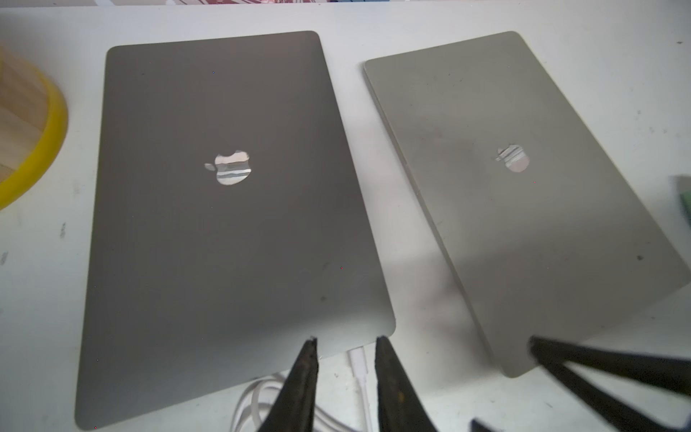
Q1. How far off is point x=537, y=251 from whoever took this picture?
A1. 210 mm.

Q2. Which sits closer to the camera, point x=231, y=36 or point x=94, y=188, in this frame?
A2. Point x=94, y=188.

Q3. In three-dimensional space, how far apart are point x=347, y=384 and point x=191, y=353?
A3. 110 mm.

Q4. the camera and point x=448, y=14 less than 200 mm apart?
A4. No.

Q5. From the camera, how far is point x=111, y=279?
A5. 174 mm.

